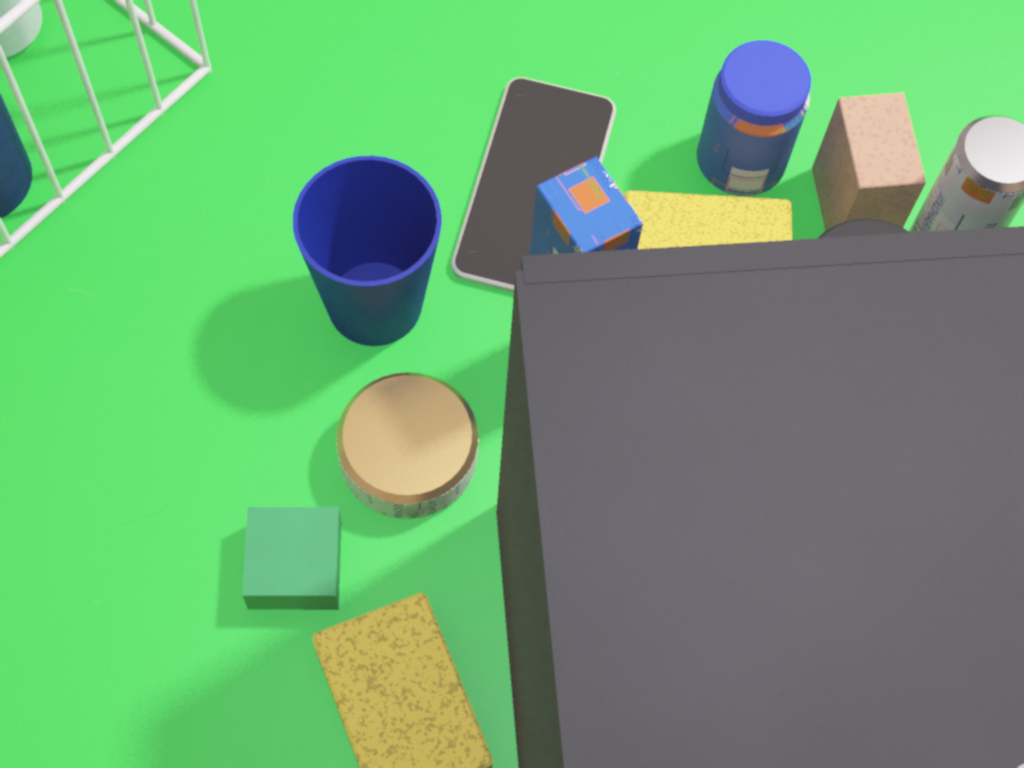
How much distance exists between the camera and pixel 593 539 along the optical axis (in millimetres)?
667

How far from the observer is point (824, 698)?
0.64m

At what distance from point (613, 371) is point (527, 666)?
182mm

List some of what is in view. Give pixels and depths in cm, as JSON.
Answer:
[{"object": "can", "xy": [407, 445], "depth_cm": 98.2}, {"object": "phone", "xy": [520, 161], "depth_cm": 109.5}]

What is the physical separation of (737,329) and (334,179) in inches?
13.93

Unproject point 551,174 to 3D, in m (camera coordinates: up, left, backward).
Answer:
(0.139, -0.026, -1.092)

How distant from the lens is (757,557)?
0.67 meters

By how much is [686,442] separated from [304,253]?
0.34 metres

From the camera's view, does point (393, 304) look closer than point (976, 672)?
No

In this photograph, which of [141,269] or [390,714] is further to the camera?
[141,269]

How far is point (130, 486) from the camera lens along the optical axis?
3.288 feet

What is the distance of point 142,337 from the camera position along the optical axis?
1043 mm

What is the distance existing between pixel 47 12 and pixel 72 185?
0.15 m

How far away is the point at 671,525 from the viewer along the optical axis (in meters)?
0.67

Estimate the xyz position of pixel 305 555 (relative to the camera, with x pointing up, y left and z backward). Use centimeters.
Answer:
(-10.0, 12.0, -95.8)

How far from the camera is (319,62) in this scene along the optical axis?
1.13 m

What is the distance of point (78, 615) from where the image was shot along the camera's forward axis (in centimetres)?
96.9
